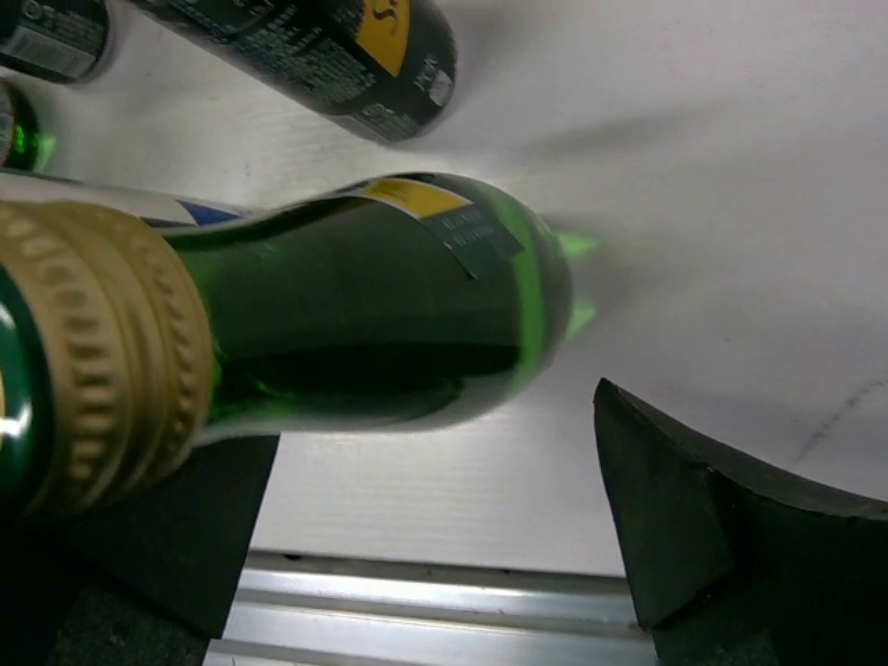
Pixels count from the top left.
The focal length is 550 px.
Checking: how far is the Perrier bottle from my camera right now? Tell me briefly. About 9.0 centimetres.
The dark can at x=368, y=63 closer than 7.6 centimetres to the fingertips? No
